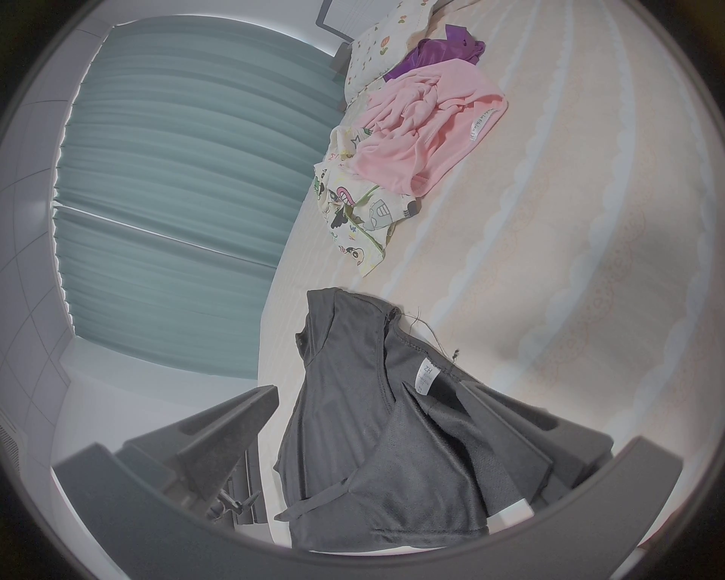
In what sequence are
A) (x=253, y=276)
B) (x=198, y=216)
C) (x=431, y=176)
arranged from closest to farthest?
(x=431, y=176) < (x=198, y=216) < (x=253, y=276)

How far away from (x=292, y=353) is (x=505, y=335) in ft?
1.627

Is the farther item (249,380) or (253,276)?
(249,380)

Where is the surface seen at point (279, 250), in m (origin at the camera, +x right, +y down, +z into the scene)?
(-0.686, -0.326, 1.542)

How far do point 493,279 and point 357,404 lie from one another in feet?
0.650

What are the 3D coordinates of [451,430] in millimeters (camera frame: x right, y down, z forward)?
(62, 98, 112)

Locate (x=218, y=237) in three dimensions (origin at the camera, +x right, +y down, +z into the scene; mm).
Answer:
(-1125, -411, 1296)

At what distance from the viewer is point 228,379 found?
2034 millimetres

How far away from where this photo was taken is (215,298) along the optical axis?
1.549 metres

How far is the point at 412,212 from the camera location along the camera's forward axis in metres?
0.221

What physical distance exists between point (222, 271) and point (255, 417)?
1815mm

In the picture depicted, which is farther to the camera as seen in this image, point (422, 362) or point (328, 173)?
point (328, 173)

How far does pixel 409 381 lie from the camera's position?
172 millimetres

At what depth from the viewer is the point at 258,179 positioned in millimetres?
1201

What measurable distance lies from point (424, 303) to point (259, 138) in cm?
157.4

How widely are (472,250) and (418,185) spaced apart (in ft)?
0.345

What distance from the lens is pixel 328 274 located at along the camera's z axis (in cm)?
41.0

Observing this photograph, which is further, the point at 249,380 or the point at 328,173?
the point at 249,380

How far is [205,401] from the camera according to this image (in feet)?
5.447

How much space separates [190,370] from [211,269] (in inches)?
55.44

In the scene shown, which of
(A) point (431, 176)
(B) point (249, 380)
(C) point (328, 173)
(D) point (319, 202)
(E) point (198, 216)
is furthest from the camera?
(B) point (249, 380)

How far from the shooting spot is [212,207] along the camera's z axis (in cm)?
116.3

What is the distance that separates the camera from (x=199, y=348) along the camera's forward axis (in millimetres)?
1705
